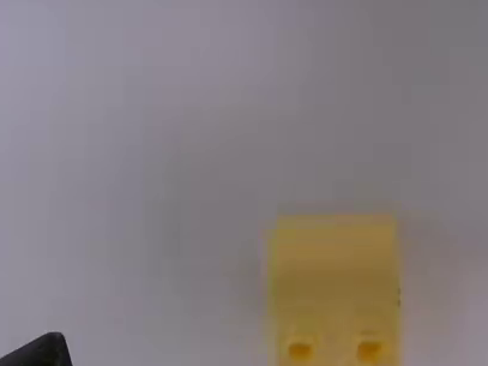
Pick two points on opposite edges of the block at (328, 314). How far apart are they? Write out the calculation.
Actual size ≈ 3.0 cm
Edge pixels: (272, 315), (399, 314)
Size in the image = √((399 − 272)² + (315 − 314)²) = 127 px
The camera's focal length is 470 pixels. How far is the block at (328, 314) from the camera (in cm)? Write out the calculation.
Distance = focal length × actual size / size in the image = 470 × 3.0 / 127 = 11.1 cm
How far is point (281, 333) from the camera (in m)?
0.113
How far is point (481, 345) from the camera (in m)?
0.135
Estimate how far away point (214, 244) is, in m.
0.131
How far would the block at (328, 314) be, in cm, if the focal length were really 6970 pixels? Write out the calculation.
Distance = focal length × actual size / size in the image = 6970 × 3.0 / 127 = 164.6 cm
